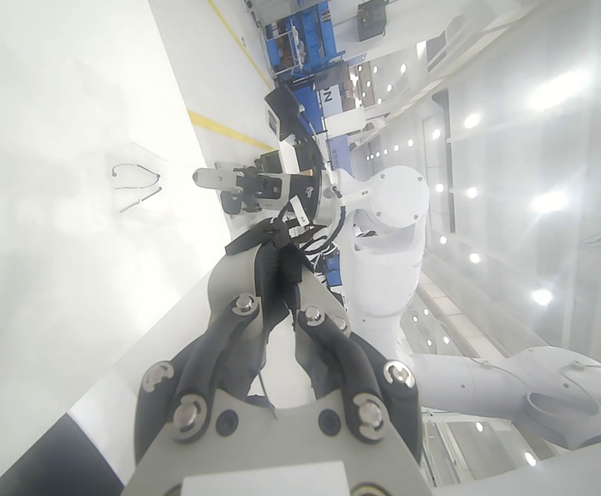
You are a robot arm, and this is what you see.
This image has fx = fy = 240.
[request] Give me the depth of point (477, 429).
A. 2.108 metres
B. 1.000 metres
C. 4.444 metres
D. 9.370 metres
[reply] C. 4.444 metres
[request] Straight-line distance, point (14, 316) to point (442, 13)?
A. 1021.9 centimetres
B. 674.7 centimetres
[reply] B. 674.7 centimetres
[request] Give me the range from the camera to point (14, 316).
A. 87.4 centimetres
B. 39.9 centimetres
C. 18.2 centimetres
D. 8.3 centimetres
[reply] C. 18.2 centimetres
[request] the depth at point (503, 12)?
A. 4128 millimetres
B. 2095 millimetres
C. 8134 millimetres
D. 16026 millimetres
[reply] A. 4128 millimetres
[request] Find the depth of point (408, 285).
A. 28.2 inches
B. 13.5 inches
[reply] B. 13.5 inches
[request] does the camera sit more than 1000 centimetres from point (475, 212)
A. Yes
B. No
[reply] B. No
